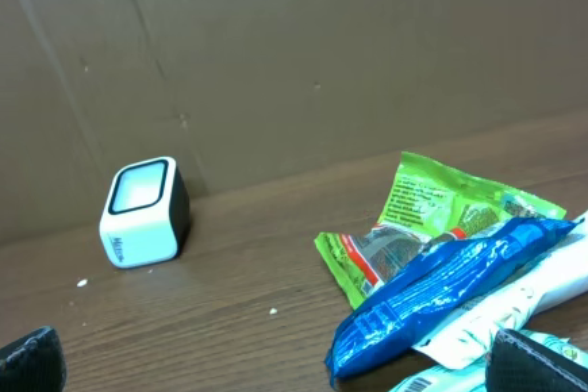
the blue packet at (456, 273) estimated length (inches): 7
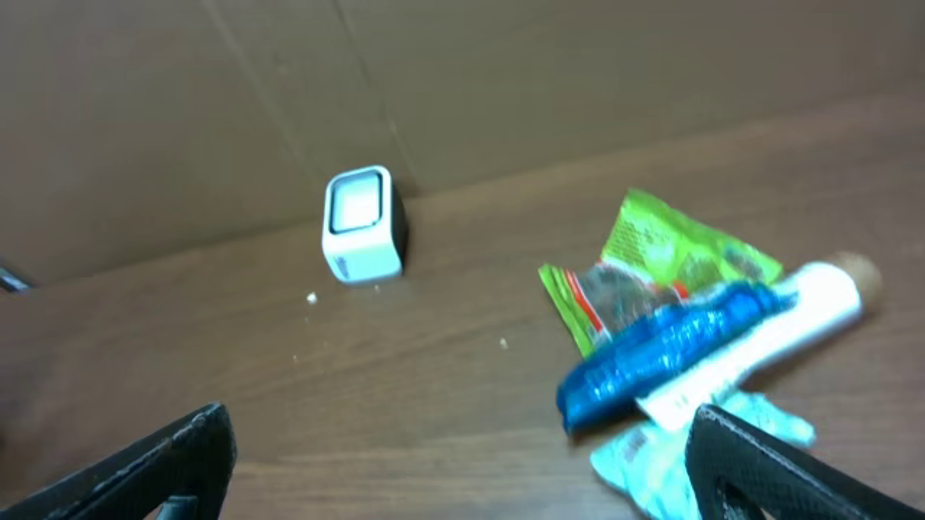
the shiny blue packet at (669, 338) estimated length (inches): 7
